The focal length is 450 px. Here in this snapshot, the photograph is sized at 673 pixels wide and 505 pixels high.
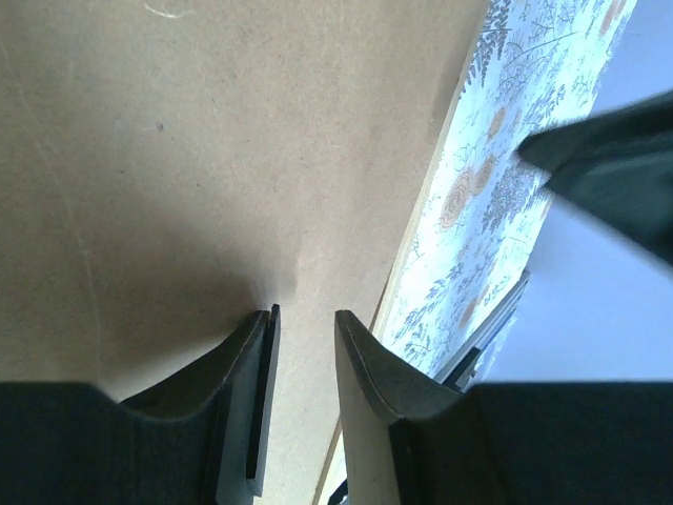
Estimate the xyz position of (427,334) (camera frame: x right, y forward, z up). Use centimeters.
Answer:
(7.5, 38.3, -6.8)

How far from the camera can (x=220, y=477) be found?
0.203 feet

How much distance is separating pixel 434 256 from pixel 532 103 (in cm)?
14.3

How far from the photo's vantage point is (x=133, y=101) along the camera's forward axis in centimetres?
8.3

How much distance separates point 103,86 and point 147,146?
0.049ft

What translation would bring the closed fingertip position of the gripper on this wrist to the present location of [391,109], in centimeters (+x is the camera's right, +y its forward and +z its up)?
(3.1, 1.1, 7.0)

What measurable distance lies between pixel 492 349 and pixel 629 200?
2.046ft

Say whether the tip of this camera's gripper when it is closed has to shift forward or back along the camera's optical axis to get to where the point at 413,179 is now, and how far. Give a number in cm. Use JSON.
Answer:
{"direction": "forward", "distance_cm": 4.8}

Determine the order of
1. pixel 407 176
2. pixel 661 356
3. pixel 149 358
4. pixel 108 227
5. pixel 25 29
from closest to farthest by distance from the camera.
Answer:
pixel 25 29 → pixel 108 227 → pixel 149 358 → pixel 407 176 → pixel 661 356

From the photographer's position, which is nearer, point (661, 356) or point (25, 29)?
point (25, 29)

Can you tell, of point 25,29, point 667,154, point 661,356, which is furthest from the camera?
point 661,356

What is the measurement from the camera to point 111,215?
9.0 cm

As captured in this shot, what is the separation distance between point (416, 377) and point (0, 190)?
0.081 m

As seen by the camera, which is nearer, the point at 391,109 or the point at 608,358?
the point at 391,109

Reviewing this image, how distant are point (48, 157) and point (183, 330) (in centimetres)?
6.1

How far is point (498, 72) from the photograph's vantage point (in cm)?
26.3

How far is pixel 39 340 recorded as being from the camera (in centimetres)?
8.9

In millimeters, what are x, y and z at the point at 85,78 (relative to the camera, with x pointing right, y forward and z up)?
(-43, 75, 30)

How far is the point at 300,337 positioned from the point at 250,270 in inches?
2.09

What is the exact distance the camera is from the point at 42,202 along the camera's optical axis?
0.078 m

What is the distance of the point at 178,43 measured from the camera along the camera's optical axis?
8.5 centimetres

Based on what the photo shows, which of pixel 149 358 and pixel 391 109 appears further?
pixel 391 109

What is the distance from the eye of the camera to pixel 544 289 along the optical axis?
0.757 metres

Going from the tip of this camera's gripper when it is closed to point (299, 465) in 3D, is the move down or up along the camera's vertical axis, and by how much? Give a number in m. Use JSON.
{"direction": "down", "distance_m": 0.095}

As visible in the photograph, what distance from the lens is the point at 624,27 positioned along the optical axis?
1.681 ft

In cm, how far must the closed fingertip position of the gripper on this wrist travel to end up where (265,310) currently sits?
1.3

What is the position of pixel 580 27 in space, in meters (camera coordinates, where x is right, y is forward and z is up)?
(0.192, 0.368, 0.177)
